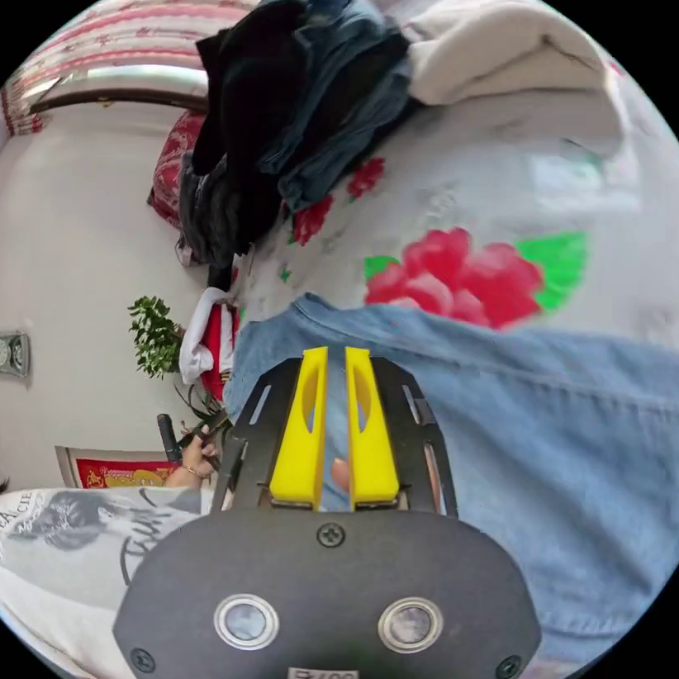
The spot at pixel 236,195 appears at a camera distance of 42.8 cm.
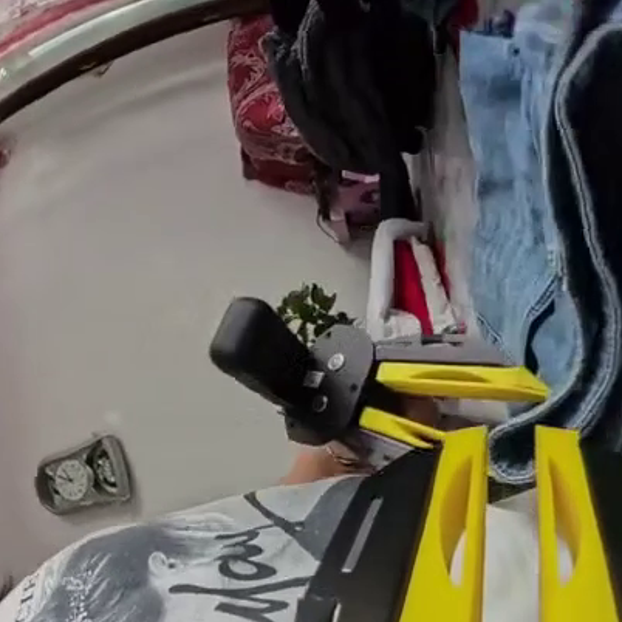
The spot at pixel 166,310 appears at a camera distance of 180.9 cm.
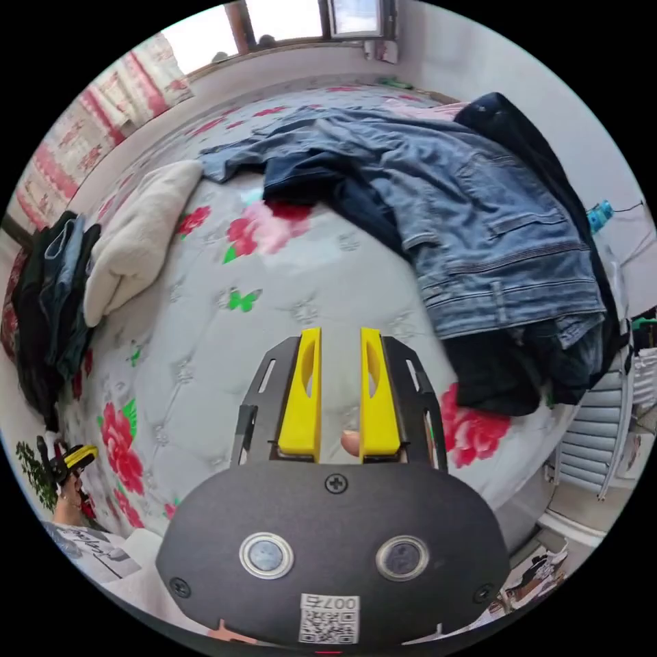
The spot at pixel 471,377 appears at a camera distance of 21.0 cm.
